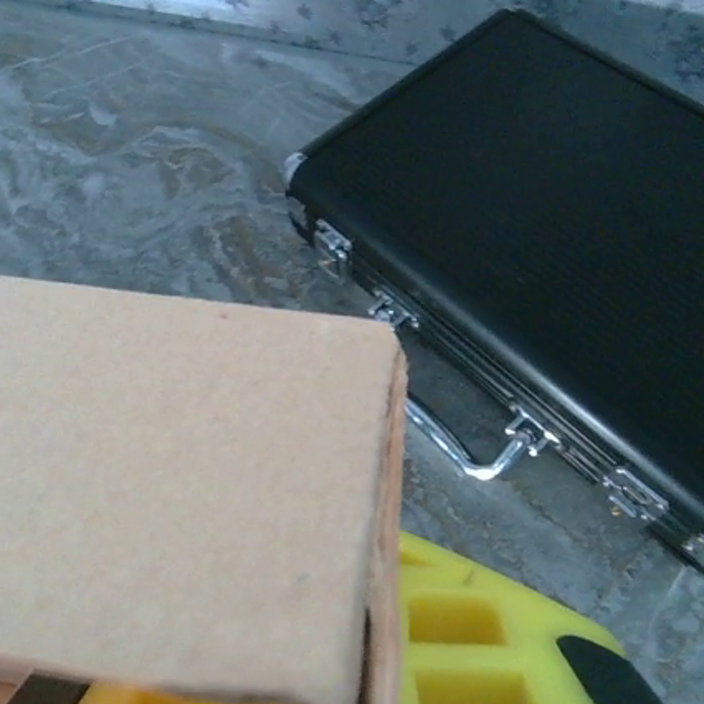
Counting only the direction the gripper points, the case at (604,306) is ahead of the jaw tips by 21 cm.
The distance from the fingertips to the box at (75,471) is 4 cm.
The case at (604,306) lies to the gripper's right.
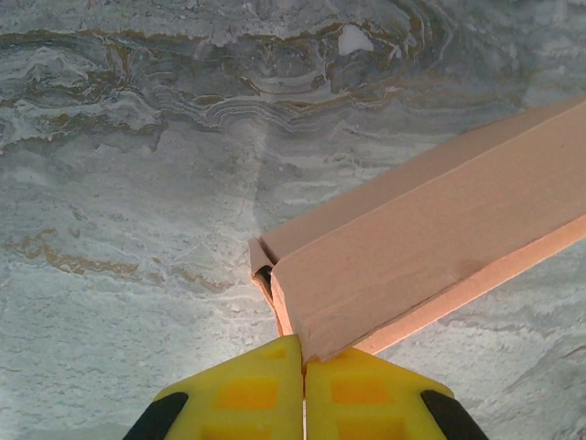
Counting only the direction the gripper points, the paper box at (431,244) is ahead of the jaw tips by 3 cm.
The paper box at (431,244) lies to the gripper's right.
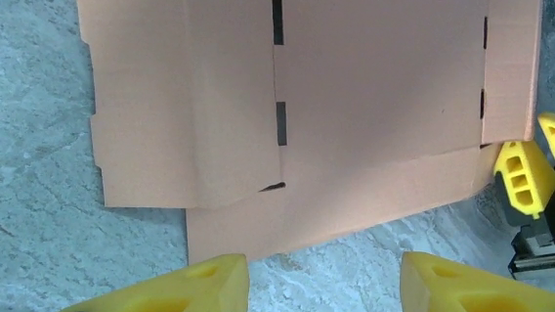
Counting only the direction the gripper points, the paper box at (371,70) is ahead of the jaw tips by 12 cm.
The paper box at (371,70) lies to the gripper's right.
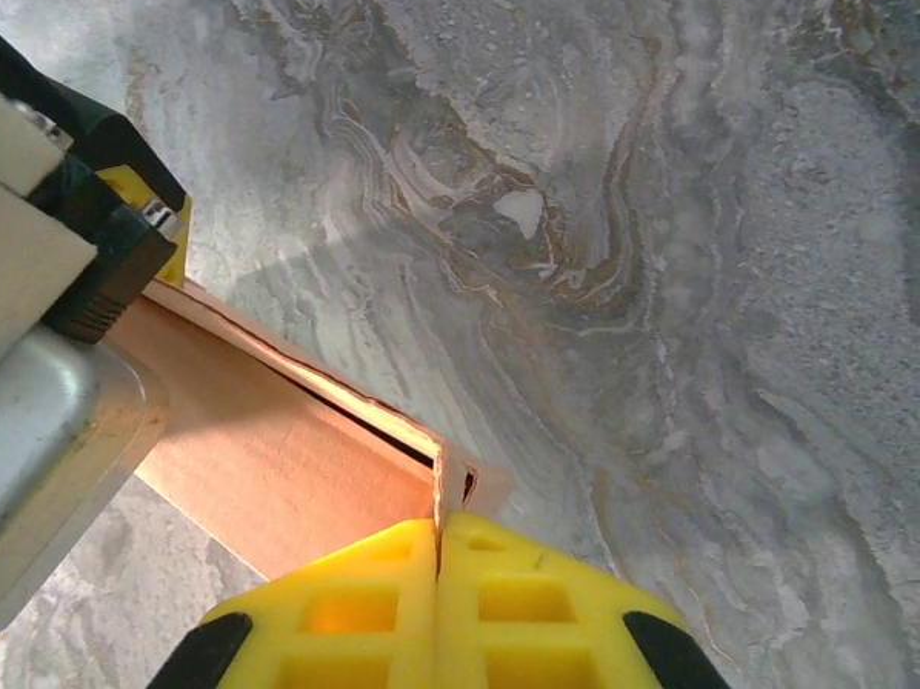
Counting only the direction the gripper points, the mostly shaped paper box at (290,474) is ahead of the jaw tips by 3 cm.
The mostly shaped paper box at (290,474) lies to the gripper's left.
